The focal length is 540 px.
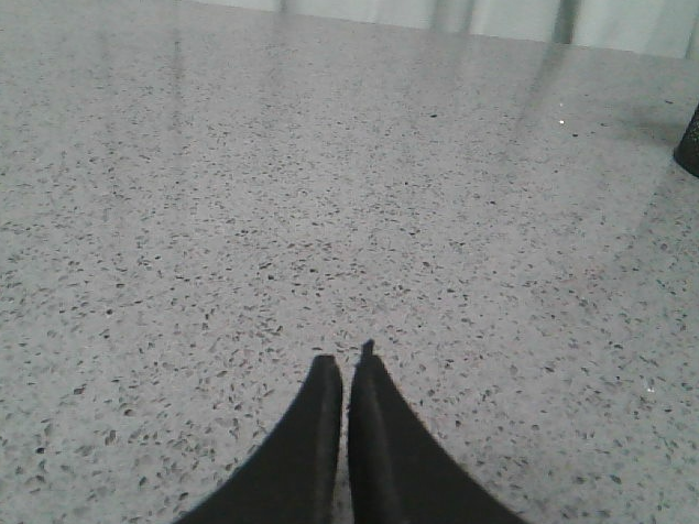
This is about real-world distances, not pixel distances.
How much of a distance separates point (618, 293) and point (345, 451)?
17.2cm

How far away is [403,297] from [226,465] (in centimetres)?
9.3

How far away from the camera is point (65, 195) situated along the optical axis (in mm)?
244

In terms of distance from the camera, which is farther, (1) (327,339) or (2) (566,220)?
(2) (566,220)

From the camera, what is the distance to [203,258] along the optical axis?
0.220 metres

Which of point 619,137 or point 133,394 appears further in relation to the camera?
point 619,137

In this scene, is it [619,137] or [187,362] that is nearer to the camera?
[187,362]

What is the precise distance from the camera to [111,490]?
0.143 metres

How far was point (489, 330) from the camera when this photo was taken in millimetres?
205

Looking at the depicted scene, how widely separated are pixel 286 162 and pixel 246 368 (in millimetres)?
146

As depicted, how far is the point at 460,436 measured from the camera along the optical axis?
16.7 centimetres

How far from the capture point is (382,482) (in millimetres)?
71

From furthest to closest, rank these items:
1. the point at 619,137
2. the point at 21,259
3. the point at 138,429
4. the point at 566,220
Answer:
the point at 619,137, the point at 566,220, the point at 21,259, the point at 138,429

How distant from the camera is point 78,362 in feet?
0.566

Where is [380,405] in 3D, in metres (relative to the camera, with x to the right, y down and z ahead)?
(0.005, 0.024, 0.091)

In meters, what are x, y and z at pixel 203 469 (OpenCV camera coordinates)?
(-0.039, 0.056, 0.150)

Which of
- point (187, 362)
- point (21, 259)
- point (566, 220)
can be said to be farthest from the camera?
point (566, 220)

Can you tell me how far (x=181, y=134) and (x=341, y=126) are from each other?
98 millimetres

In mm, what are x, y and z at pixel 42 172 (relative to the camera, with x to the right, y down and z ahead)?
(-145, -42, 257)

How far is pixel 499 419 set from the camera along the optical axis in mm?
173

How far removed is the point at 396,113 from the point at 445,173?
8.5 centimetres

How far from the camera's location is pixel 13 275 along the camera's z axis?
200 millimetres

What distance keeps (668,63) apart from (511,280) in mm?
479
